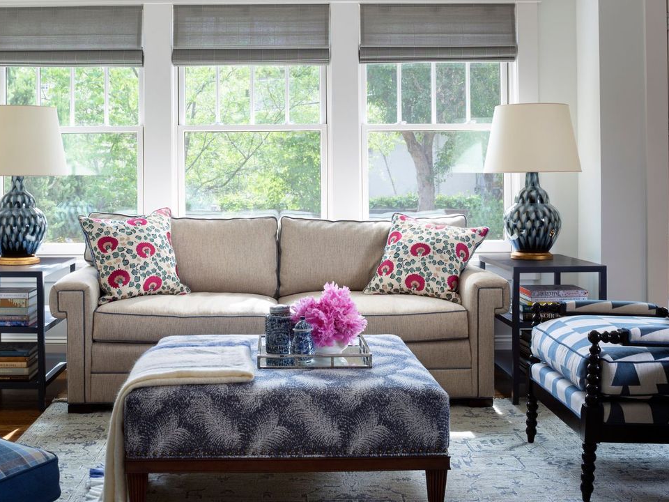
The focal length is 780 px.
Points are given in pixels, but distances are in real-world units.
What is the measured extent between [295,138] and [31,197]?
1640 mm

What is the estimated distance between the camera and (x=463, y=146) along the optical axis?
4.96 m

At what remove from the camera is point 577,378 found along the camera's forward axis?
9.30 ft

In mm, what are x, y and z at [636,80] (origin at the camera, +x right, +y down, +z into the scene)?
(1768, -999, 4653)

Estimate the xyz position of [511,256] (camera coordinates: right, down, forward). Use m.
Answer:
(1.01, 0.03, 4.50)

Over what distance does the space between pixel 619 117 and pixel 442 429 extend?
9.24ft

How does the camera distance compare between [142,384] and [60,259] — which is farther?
[60,259]

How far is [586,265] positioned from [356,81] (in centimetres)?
177

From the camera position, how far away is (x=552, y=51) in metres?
4.95

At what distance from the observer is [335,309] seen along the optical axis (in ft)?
9.26

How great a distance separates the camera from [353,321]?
2.86m

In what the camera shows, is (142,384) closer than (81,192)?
Yes

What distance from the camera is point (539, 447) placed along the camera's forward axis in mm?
3362

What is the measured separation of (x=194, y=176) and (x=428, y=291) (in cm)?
173

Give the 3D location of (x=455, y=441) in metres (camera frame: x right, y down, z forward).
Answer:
(0.52, 0.83, 3.41)

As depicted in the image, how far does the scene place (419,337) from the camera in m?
3.84

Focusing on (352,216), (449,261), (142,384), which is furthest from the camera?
(352,216)

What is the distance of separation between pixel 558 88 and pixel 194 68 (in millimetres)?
2297

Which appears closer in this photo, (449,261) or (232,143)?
(449,261)

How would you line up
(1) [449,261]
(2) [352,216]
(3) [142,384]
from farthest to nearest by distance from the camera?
(2) [352,216]
(1) [449,261]
(3) [142,384]

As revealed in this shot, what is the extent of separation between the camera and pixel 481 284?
3.88 meters

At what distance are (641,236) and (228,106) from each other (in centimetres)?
262

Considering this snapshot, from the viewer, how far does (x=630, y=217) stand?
466 centimetres
